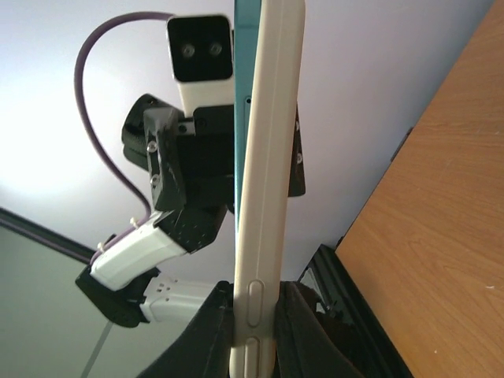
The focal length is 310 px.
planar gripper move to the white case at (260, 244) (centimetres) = right 0.1, up 2.6
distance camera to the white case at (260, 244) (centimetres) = 7.5
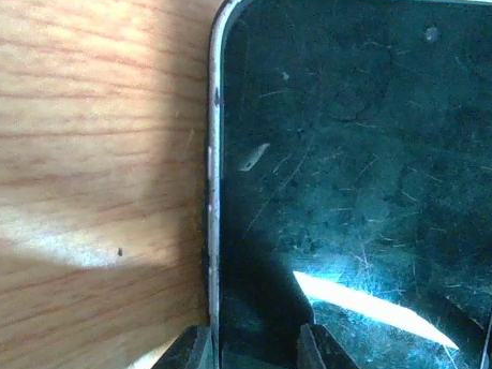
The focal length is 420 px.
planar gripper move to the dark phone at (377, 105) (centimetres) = right 2.5, up 5.2
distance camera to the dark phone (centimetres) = 8.8
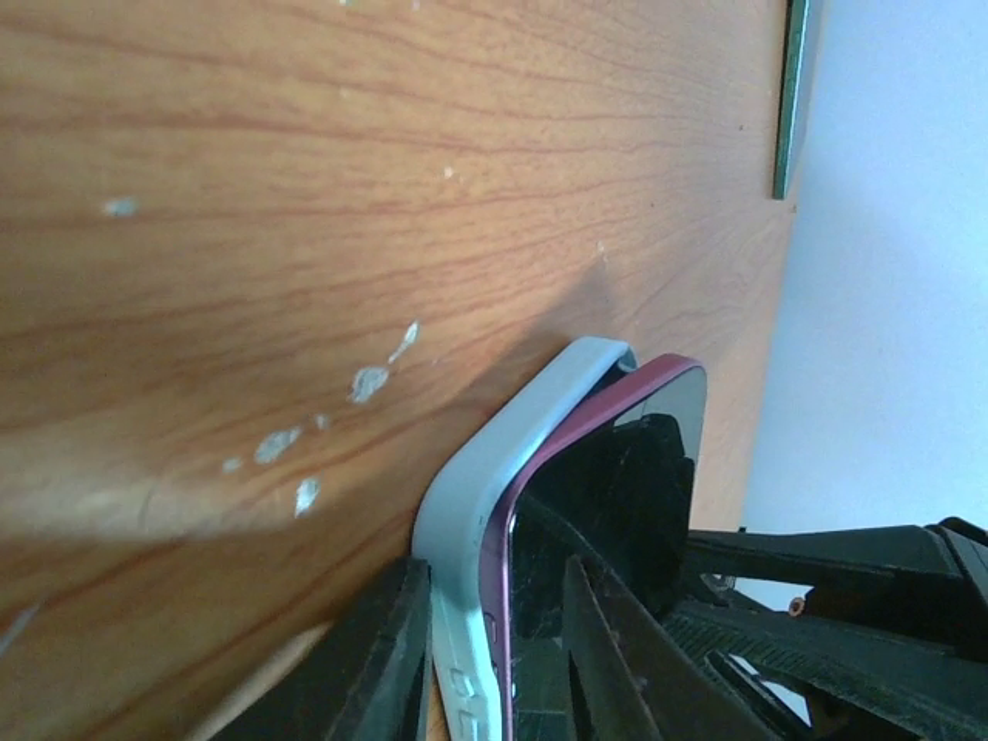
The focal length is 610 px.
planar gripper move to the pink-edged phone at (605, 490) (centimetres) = right 2.1, up 0.3
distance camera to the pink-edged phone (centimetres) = 11.5
